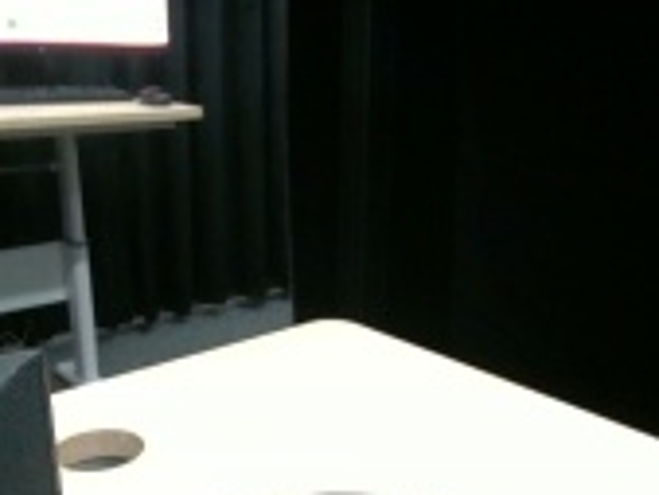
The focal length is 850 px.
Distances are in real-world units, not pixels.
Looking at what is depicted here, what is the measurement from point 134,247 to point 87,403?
2.079 meters

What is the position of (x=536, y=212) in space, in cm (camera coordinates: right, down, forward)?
(38.3, -6.3, 155.5)

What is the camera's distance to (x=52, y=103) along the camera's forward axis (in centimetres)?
184.7

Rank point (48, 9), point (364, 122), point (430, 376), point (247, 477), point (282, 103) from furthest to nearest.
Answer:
1. point (282, 103)
2. point (48, 9)
3. point (364, 122)
4. point (430, 376)
5. point (247, 477)

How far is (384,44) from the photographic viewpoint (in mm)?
1624

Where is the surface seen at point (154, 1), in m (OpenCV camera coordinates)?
(-0.417, -0.584, 2.124)

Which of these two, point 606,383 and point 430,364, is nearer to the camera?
point 430,364

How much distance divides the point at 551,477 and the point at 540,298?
1.171 metres

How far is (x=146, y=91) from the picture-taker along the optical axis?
1.970 m

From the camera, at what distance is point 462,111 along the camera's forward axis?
1.680m

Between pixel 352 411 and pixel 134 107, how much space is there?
144.8 cm

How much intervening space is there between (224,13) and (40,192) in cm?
78.2

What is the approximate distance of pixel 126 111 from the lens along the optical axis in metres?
1.813

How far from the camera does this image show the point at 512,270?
1.626 meters

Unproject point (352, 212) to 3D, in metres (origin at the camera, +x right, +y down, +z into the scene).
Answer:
(0.050, -0.067, 1.727)

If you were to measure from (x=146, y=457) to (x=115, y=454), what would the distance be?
1.53 inches

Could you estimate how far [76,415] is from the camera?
0.508m

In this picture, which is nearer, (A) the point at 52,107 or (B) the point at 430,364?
(B) the point at 430,364

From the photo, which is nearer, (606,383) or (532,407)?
(532,407)

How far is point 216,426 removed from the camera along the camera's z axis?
19.45 inches

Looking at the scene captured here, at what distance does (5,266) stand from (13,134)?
1.705 feet

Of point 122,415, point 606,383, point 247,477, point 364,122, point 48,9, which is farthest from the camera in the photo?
point 48,9

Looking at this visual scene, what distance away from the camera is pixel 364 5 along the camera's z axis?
1.615m
